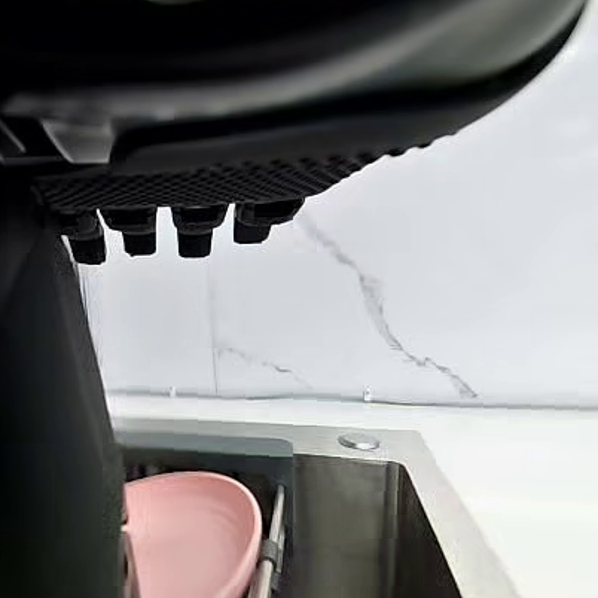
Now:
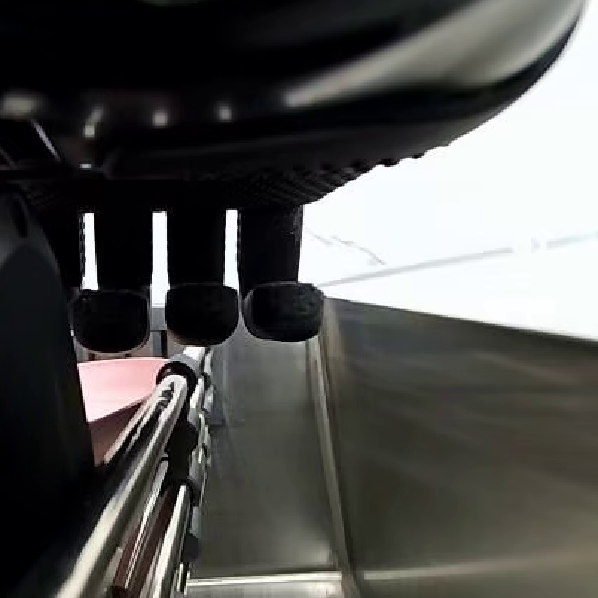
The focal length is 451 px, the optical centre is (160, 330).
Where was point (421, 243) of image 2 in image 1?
[532, 385]
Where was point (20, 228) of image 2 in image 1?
on the gripper
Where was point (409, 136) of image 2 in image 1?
on the gripper
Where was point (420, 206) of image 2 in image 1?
[537, 348]
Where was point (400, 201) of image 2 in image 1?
[517, 340]
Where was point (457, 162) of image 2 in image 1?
[586, 312]
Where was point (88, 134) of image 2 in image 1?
on the gripper
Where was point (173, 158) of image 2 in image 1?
on the gripper
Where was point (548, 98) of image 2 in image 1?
out of view
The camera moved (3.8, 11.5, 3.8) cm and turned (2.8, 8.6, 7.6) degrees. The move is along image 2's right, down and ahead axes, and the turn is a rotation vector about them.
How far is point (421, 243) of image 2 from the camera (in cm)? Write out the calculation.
Match in image 1: (532, 385)
Lens distortion: small
Without the rotation = (532, 385) rotated by (-2.8, -8.6, -7.6) degrees = (436, 360)
Shift in y = 360 − 243 = 117 px
Pixels from centre = 360 − 330 = 30 px
Depth = (focal length × move down − pixels from centre × move ahead) / shift = (451 × 11.5 − 30 × 3.8) / 117 = (5186.5 − 114) / 117 = 5072.5 / 117 = 43.4 cm
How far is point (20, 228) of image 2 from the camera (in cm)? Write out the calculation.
Match in image 1: it moves with the camera, so can't triangulate
Estimated depth ≈ 5.7 cm
